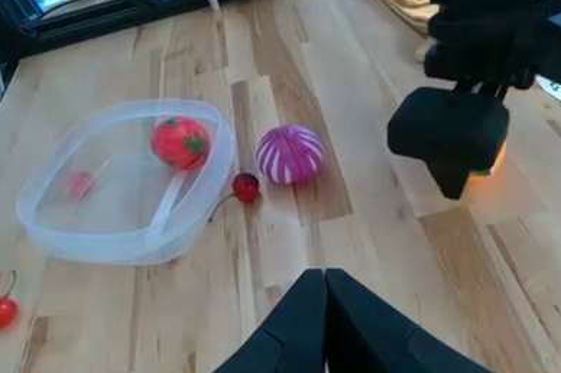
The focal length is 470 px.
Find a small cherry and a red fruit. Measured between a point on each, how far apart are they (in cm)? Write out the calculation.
Small cherry: at (0, 307), depth ~ 36.4 cm
Red fruit: at (180, 142), depth ~ 42.3 cm
Gap in the image plane ~ 18.6 cm
Depth gap = 42.3 - 36.4 = 5.9 cm
Straight-line distance = sqrt(gap in the image plane**2 + depth gap**2) = sqrt(18.6**2 + 5.9**2) = 19.5 cm
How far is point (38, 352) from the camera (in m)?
0.345
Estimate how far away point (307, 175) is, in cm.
39.9
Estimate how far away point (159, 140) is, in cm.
42.7
